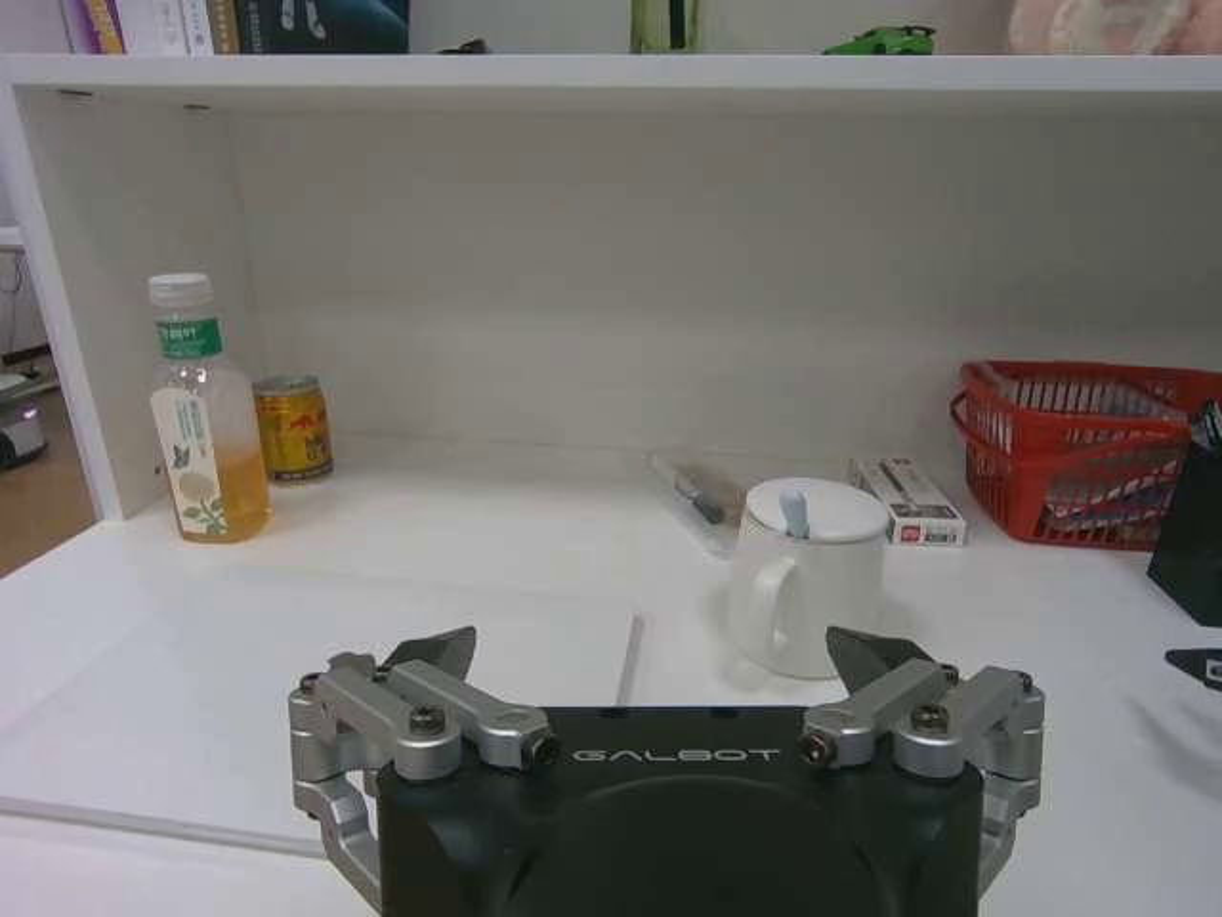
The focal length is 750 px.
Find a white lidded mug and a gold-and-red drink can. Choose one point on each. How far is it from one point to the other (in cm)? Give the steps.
White lidded mug: pixel (806, 574), depth ≈ 42.4 cm
Gold-and-red drink can: pixel (291, 428), depth ≈ 67.6 cm
Offset in the image plane ≈ 41.2 cm
Depth offset = 67.6 - 42.4 = 25.2 cm
Total distance = √(offset in the image plane² + depth offset²) = √(41.2² + 25.2²) = 48.3 cm
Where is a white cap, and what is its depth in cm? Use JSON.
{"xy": [182, 291], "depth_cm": 53.4}
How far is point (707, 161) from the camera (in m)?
0.688
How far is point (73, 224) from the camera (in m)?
0.556
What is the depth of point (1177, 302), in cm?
68.8
